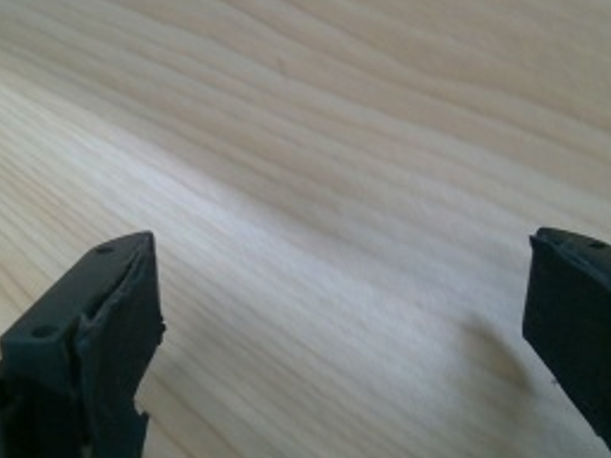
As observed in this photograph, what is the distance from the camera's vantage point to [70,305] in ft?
0.219

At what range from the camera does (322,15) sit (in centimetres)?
15.8

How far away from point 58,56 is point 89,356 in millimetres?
117

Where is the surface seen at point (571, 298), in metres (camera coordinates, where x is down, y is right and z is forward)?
(0.011, 0.041, 0.080)

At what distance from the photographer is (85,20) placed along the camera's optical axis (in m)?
0.156

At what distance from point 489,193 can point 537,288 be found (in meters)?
0.046

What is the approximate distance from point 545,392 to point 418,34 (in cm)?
10.4

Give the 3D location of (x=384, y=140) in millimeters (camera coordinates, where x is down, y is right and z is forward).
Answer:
(-23, 21, 136)

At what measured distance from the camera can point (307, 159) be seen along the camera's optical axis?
13.3 centimetres

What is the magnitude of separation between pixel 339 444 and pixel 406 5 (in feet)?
0.420

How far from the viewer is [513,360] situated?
0.110 meters

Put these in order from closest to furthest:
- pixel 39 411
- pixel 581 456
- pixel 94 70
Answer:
pixel 39 411, pixel 581 456, pixel 94 70

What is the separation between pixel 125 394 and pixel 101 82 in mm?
100

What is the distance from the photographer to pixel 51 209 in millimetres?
125

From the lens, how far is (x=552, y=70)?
0.148 m

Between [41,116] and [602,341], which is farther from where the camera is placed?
[41,116]

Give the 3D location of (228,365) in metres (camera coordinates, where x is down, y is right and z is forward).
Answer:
(0.029, -0.016, 0.109)

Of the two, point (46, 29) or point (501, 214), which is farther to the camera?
point (46, 29)

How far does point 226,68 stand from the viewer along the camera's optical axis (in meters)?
0.147

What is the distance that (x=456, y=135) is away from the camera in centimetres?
13.7

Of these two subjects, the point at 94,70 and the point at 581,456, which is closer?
the point at 581,456

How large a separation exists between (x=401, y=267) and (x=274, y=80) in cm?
6.4

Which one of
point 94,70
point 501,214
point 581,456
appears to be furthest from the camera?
point 94,70
